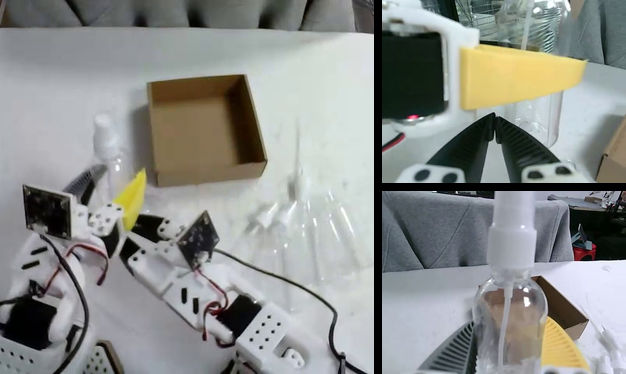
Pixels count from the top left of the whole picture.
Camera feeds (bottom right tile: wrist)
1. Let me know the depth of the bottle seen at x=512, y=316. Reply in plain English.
Looking through the camera, the bottle seen at x=512, y=316 is about 85 mm away.
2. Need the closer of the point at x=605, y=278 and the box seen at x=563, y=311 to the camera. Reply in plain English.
Depth-wise, of the point at x=605, y=278 and the box seen at x=563, y=311, the nearer is the box seen at x=563, y=311.
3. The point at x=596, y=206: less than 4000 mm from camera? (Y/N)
Y.
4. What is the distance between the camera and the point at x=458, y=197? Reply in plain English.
The point at x=458, y=197 is at a depth of 395 mm.
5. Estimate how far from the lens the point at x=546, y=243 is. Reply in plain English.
The photo places the point at x=546, y=243 at a depth of 524 mm.
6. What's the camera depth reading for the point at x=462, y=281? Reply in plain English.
The distance from the camera to the point at x=462, y=281 is 435 mm.
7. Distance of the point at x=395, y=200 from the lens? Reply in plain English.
The depth of the point at x=395, y=200 is 363 mm.
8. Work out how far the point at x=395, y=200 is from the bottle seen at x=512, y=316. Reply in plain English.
From the point at x=395, y=200 to the bottle seen at x=512, y=316 it is 412 mm.
